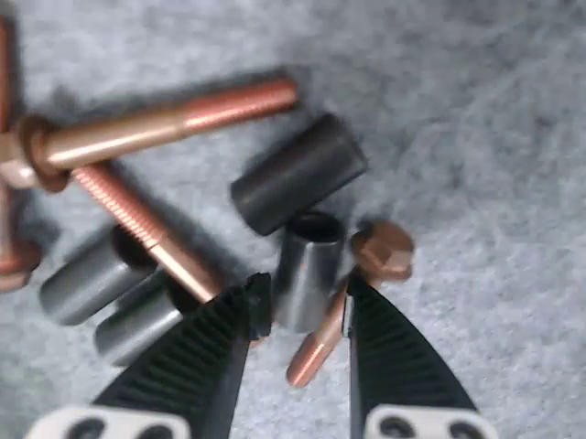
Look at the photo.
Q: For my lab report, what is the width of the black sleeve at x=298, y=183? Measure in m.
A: 0.017 meters
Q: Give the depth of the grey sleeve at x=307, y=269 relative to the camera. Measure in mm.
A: 119 millimeters
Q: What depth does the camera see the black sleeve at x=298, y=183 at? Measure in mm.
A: 106 millimeters
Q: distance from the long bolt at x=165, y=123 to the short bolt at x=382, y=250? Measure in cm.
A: 6.8 centimeters
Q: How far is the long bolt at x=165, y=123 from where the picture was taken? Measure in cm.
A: 10.5 centimeters
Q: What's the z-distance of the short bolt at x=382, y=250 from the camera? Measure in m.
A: 0.118 meters
